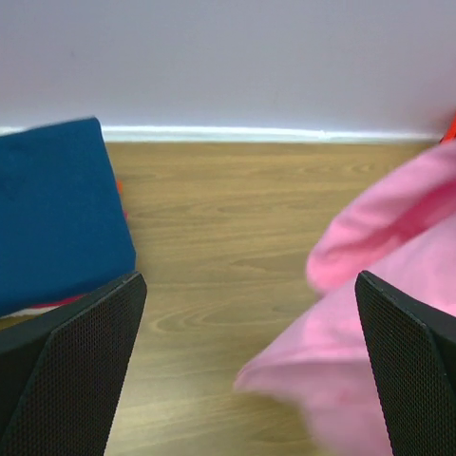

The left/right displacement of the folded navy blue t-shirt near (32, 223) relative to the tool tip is 25 centimeters to the left.
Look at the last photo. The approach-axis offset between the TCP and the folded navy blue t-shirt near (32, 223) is 19 centimeters.
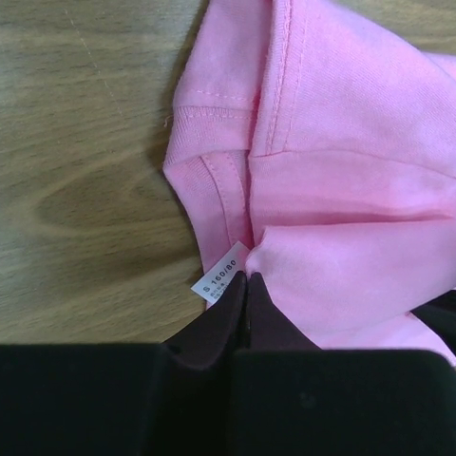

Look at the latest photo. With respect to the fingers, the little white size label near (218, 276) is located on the left.
